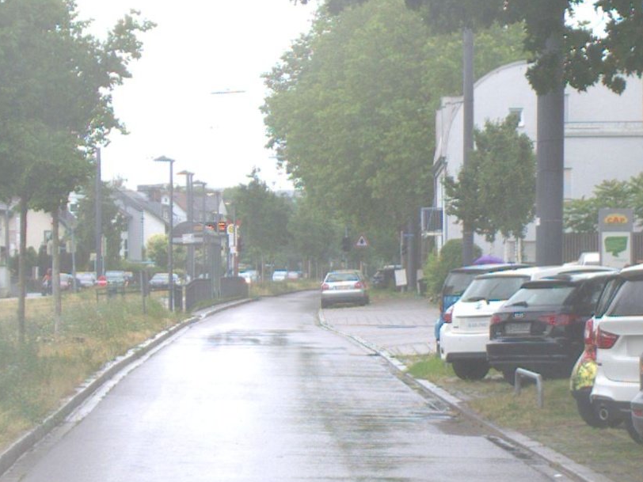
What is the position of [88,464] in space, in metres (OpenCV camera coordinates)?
(-1.79, 1.71, 20.75)

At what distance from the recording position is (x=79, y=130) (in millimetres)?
35825

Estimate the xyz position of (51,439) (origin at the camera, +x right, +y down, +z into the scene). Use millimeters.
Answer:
(-2251, 1643, 22563)

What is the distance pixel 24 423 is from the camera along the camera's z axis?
22329mm

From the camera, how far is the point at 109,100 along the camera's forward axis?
3634 centimetres

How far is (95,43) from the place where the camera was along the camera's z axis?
1409 inches

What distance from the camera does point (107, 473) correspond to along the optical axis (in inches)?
793

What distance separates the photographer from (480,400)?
3217 cm

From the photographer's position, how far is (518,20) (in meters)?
30.0

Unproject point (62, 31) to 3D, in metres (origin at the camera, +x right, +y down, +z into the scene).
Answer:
(-2.93, -2.36, 30.64)

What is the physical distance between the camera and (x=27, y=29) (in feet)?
96.7

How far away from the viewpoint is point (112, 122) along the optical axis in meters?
36.4
